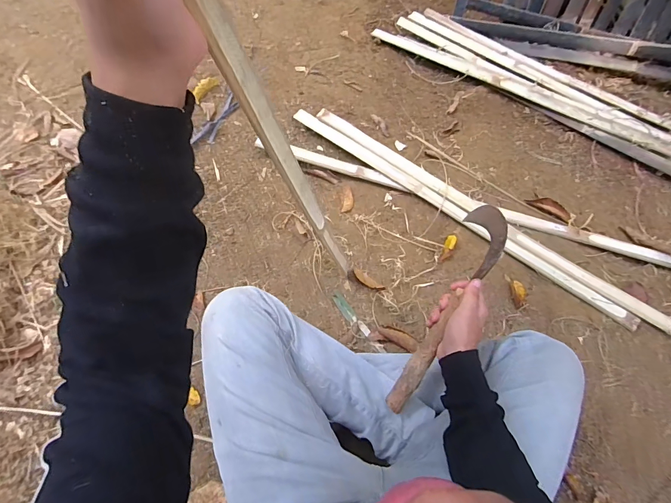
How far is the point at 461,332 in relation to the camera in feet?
1.745

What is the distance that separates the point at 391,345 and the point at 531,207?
0.466 m

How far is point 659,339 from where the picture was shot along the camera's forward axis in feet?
2.456

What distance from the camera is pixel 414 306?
2.624 ft

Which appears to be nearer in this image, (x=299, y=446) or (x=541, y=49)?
(x=299, y=446)

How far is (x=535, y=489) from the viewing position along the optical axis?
466 mm

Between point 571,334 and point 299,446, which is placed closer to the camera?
point 299,446

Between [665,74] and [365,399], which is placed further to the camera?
[665,74]

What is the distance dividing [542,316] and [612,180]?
42.2 cm

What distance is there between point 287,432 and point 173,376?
0.892 ft

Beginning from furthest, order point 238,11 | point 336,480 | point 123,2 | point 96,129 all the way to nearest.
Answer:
1. point 238,11
2. point 336,480
3. point 96,129
4. point 123,2

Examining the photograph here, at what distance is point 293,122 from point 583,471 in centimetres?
96.3

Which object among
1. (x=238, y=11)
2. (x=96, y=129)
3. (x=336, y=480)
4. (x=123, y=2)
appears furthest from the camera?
(x=238, y=11)

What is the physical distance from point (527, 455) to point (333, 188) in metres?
0.649

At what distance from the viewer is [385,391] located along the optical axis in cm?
63.6

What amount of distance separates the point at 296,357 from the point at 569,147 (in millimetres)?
896

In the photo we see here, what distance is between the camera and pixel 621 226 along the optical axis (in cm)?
86.7

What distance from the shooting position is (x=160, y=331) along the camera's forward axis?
26.4 cm

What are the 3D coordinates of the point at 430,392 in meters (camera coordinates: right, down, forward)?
(0.157, 0.234, 0.636)

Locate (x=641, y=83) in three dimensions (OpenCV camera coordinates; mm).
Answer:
(868, -478, 1089)

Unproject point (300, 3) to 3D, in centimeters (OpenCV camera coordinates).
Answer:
(-11.5, -81.0, 125.3)

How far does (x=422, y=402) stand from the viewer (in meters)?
0.632

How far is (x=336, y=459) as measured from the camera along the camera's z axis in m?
0.517
